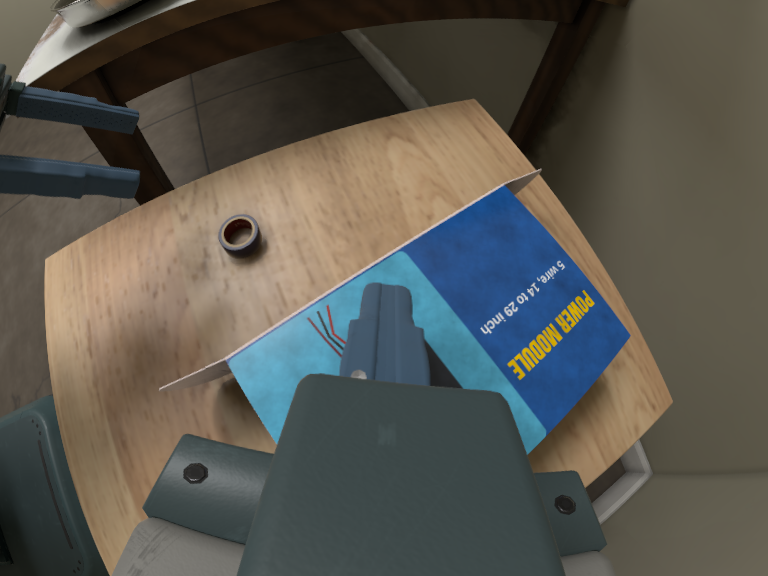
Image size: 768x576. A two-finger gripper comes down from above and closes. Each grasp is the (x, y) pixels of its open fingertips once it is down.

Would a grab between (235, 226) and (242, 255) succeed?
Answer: No

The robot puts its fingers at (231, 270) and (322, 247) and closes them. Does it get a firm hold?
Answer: No

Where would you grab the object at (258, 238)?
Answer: [[213, 255], [270, 223]]

